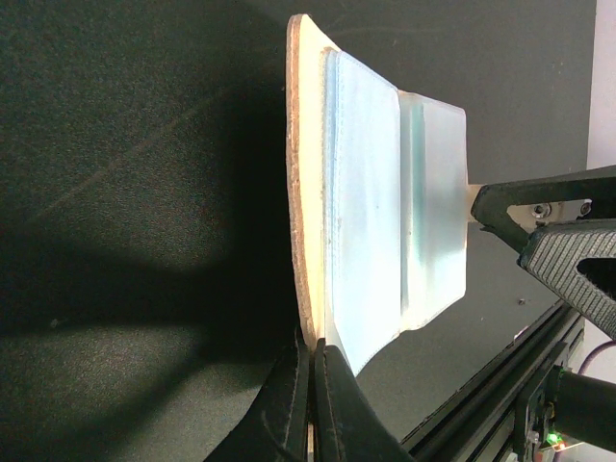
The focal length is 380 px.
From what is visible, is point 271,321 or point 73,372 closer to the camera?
point 73,372

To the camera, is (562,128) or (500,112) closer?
(500,112)

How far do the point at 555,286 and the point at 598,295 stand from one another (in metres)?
0.013

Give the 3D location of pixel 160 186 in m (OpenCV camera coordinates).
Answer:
(-0.035, -0.011, 0.088)

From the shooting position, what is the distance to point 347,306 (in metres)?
0.107

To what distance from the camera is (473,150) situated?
0.224 meters

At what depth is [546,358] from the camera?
0.396 meters

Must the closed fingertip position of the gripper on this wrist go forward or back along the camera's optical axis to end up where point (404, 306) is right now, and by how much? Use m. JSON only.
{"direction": "forward", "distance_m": 0.048}

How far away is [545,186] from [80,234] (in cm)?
17.6

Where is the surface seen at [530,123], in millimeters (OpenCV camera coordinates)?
(186, -93, 314)

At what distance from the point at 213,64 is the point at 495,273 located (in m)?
0.244

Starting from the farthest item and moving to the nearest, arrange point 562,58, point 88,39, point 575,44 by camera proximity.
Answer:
point 575,44
point 562,58
point 88,39

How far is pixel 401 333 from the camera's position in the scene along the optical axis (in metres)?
0.175

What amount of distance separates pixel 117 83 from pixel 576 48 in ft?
1.767

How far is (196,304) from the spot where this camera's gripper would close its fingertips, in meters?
0.033

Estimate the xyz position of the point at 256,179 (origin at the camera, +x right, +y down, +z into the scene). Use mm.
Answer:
(-15, -16, 108)

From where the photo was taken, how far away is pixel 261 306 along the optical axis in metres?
0.113

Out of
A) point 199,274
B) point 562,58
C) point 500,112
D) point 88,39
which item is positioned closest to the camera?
point 88,39

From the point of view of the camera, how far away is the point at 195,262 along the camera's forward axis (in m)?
0.096

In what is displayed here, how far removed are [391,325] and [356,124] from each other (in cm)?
7.2

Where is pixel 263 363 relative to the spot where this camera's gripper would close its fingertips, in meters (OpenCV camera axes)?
(-0.014, 0.006, 0.019)

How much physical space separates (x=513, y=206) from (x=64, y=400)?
0.177 metres

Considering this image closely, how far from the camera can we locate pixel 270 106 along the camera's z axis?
0.362 ft

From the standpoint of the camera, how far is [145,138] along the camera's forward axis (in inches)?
3.33

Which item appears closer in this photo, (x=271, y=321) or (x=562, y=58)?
(x=271, y=321)

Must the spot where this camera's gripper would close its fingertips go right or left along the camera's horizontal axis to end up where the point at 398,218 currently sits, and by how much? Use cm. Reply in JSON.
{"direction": "right", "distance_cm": 3.2}

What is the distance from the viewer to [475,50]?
220mm
